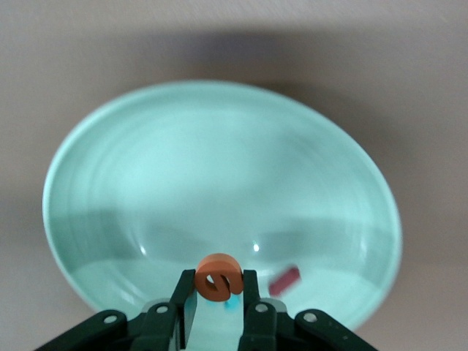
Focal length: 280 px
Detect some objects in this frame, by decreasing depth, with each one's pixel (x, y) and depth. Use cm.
1. red block: [291, 276]; 18.6 cm
2. light green bowl: [156, 180]; 16.4 cm

